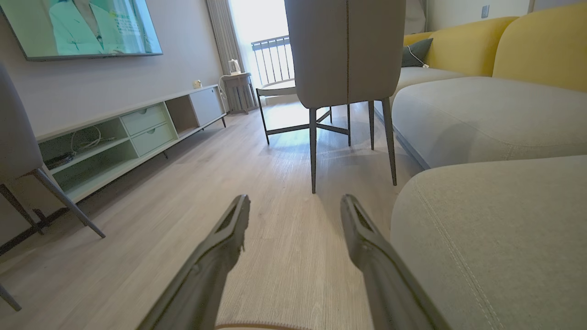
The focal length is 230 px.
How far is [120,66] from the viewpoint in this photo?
212.9 cm

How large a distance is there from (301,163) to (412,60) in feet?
5.827

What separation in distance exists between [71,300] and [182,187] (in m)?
0.810

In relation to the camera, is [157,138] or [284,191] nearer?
[284,191]

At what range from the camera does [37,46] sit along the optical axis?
1457 millimetres

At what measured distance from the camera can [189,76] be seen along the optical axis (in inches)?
123.64

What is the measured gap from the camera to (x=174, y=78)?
2.833m

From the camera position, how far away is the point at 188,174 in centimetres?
173.2

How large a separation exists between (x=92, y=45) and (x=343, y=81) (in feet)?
7.141

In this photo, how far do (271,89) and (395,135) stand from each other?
942 millimetres

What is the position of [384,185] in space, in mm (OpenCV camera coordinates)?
(441, 101, 1091)

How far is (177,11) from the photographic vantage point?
305.4 centimetres

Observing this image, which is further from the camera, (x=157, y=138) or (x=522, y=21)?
(x=157, y=138)

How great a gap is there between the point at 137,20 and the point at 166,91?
0.744 m

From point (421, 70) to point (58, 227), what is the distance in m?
2.920

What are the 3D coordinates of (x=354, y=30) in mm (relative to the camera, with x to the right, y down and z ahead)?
(215, -467, 786)

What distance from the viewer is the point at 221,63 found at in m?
4.067

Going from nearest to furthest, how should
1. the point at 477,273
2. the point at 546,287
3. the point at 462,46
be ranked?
the point at 546,287, the point at 477,273, the point at 462,46

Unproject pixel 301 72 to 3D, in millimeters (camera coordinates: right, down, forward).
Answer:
(37, -373, 919)

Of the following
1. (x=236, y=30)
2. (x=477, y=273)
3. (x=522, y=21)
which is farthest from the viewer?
(x=236, y=30)

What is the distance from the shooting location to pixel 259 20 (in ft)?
12.338

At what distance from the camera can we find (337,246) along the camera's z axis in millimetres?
797

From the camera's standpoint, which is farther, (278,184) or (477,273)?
(278,184)
